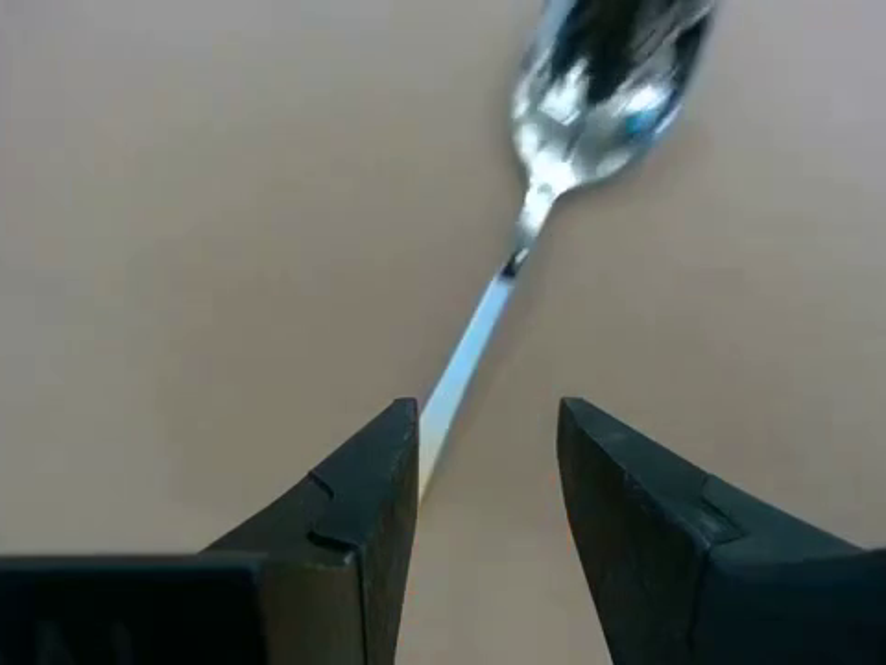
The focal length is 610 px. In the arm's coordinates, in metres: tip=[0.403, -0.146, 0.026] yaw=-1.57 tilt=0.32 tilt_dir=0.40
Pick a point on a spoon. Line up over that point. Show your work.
Spoon: at (615, 48)
Spot straight below the gripper: (511, 389)
Error right in the image ≈ 0.025 m
Error up in the image ≈ 0.084 m
Image right, in the arm's axes = (cos(yaw), sin(yaw)) = (cos(-1.57), sin(-1.57)) = (0.001, -1.000)
Image up, in the arm's axes = (-sin(yaw), cos(yaw)) = (1.000, 0.001)
Move = error right × image right + error up × image up = 0.025 × (0.001, -1.000) + 0.084 × (1.000, 0.001) = (0.084, -0.025) m
Target = tip + move = (0.403, -0.146) + (0.084, -0.025) = (0.487, -0.171) m
Length of the move = √(0.084² + (-0.025)²) = 0.088 m
Already lined up (within 0.02 m)? 0.088 ≥ 0.02, so no
